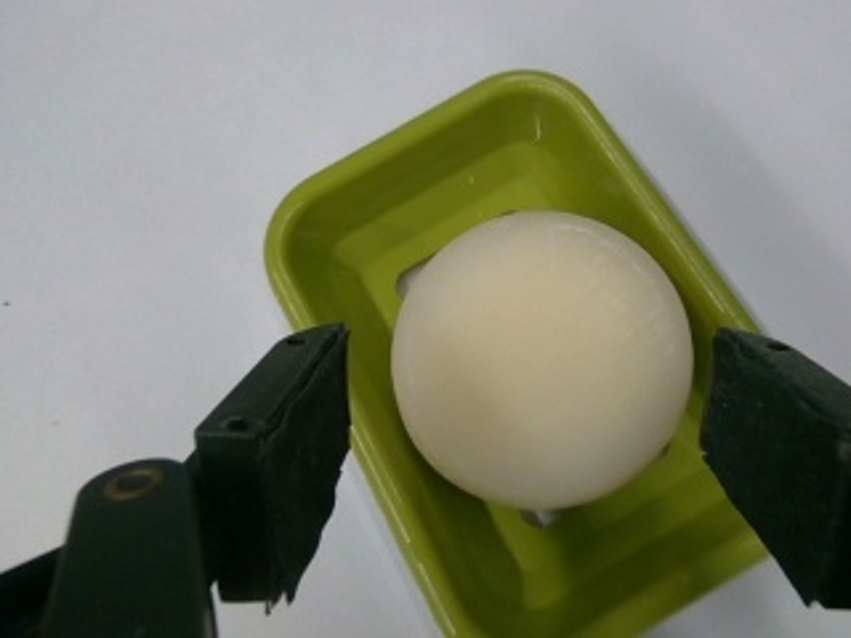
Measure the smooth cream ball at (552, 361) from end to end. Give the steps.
Real span ≈ 6.5 cm
Edge pixels: (392, 361), (692, 361)
Span in pixels = 692 − 392 = 300 px
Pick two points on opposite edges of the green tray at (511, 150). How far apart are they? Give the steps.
Real span ≈ 9.2 cm
Edge pixels: (357, 458), (719, 277)
Span in pixels = √((719 − 357)² + (458 − 277)²) = 405 px
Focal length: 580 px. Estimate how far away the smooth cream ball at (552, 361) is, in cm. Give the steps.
Distance from the camera = focal length × real span / span in pixels = 580 × 6.5 / 300 = 12.6 cm
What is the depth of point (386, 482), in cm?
12.7
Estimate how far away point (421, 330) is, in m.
0.13
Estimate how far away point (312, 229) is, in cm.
15.2
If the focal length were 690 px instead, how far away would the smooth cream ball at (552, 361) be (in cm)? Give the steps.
Distance from the camera = focal length × real span / span in pixels = 690 × 6.5 / 300 = 14.9 cm
